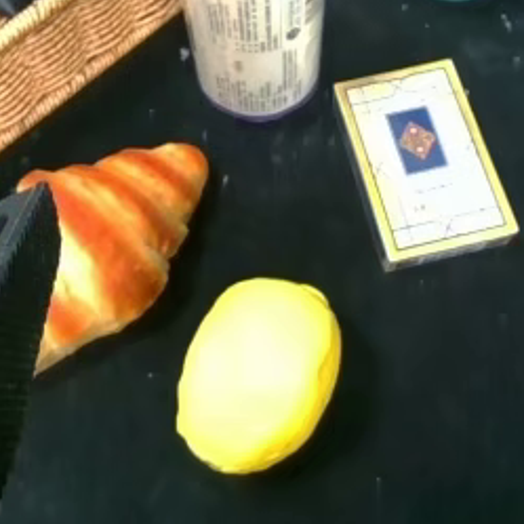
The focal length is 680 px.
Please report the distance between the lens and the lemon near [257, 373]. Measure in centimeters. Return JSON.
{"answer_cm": 25.4}
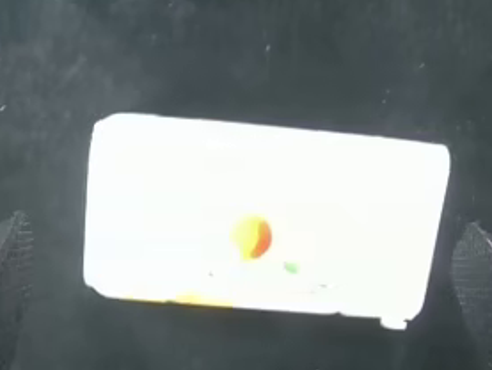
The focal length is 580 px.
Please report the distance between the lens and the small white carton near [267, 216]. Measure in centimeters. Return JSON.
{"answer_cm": 12.7}
